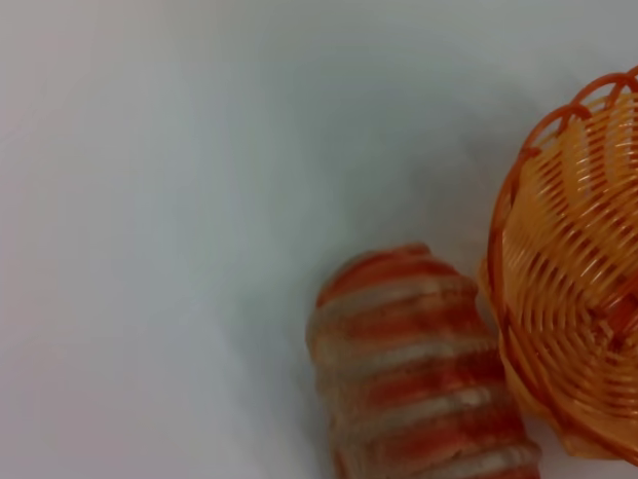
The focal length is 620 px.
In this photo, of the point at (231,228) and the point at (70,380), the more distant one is the point at (231,228).
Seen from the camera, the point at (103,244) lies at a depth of 21.4 cm.
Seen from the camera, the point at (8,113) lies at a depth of 22.5 cm.
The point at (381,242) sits 23.7 cm from the camera.
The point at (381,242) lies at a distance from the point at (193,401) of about 8.9 cm.
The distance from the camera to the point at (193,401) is 20.1 cm.
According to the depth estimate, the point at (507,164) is 26.3 cm from the camera.
